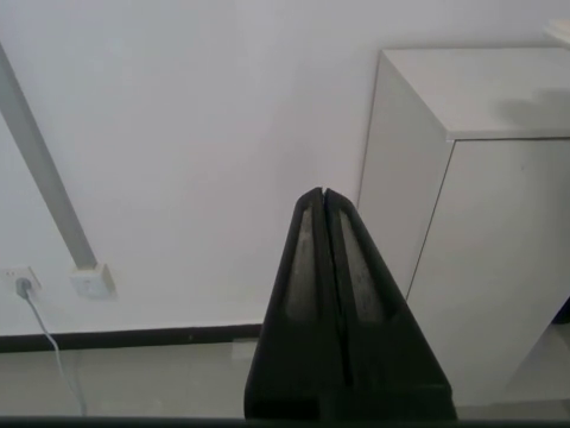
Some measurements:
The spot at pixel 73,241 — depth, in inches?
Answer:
30.1 in
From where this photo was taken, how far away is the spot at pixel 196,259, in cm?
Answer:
84.4 cm
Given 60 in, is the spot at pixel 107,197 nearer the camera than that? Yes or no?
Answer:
yes
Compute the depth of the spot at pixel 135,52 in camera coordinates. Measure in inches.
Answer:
22.4 in
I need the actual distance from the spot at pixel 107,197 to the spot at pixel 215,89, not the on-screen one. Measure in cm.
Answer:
30.0 cm
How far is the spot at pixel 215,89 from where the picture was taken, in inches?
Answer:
24.1 in
